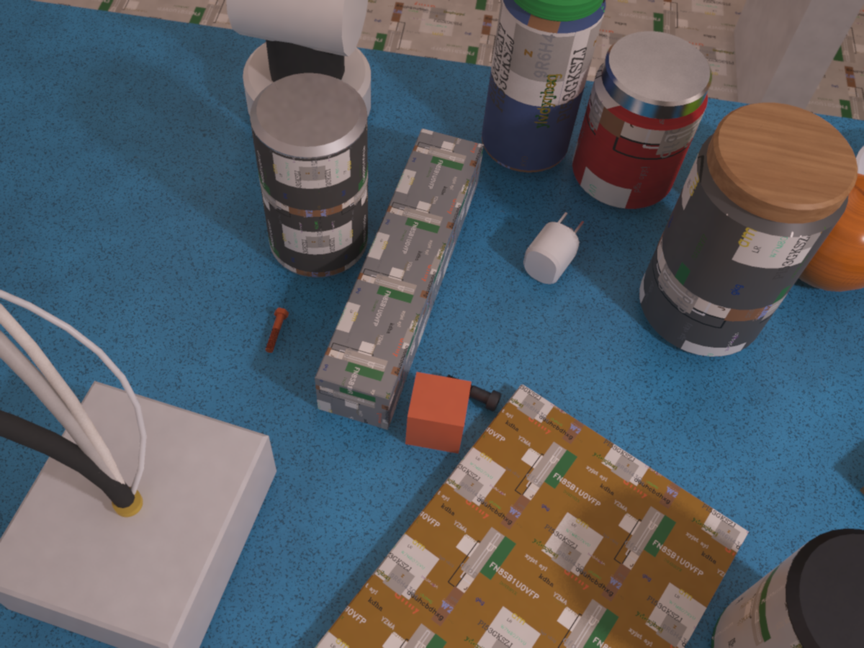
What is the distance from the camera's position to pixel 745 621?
42.9 centimetres

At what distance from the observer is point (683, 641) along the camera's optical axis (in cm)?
46.6

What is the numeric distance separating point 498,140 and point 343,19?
0.138 m

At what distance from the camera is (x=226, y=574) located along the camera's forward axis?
47.1cm

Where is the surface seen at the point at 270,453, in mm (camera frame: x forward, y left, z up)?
(487, 88, -71)

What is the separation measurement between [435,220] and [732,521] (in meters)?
0.252

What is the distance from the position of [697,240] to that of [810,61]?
4.343 ft

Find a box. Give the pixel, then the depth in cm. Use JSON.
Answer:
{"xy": [399, 281], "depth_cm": 54.2}

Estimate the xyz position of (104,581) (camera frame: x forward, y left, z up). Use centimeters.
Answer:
(42.6, 15.6, -12.3)

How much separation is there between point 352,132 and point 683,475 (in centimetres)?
27.8

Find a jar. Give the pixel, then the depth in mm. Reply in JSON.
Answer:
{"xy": [641, 119], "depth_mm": 564}

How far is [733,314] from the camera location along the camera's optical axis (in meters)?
0.526

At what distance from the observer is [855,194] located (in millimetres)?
558

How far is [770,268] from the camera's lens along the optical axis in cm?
48.7

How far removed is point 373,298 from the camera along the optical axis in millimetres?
535

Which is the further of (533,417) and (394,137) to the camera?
(394,137)

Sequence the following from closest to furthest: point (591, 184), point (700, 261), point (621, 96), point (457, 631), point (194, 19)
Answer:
point (457, 631), point (700, 261), point (621, 96), point (591, 184), point (194, 19)

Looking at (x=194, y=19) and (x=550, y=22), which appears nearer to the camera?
(x=550, y=22)

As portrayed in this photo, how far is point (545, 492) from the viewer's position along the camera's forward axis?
50.6cm
